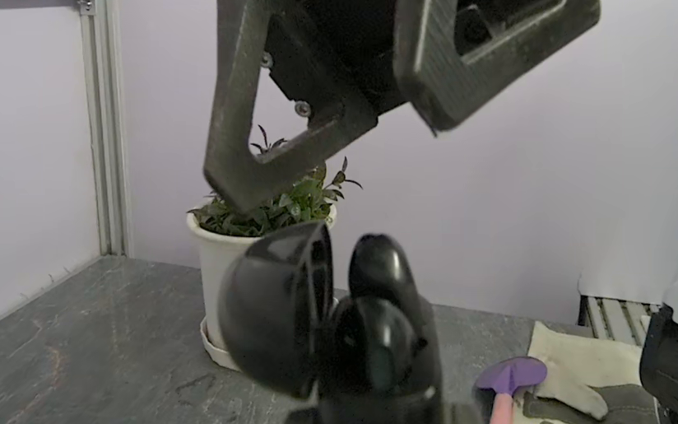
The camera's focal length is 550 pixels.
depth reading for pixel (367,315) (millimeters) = 88
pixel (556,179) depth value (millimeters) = 731
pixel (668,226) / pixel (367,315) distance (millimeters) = 760
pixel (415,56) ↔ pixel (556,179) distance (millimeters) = 694
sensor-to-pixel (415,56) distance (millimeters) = 96
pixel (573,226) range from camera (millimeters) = 747
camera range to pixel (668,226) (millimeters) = 714
